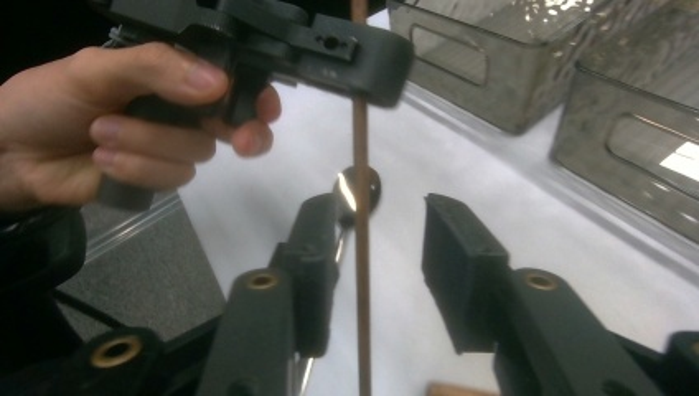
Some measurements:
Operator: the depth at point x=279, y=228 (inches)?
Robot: 10.4 inches.
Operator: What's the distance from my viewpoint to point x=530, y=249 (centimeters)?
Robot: 22.1 centimeters.
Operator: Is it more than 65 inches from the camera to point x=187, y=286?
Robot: No.
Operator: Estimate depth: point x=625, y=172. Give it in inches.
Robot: 8.4 inches.
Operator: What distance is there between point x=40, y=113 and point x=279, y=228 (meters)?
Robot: 0.149 meters.
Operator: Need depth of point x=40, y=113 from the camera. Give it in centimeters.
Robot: 16.0 centimeters.
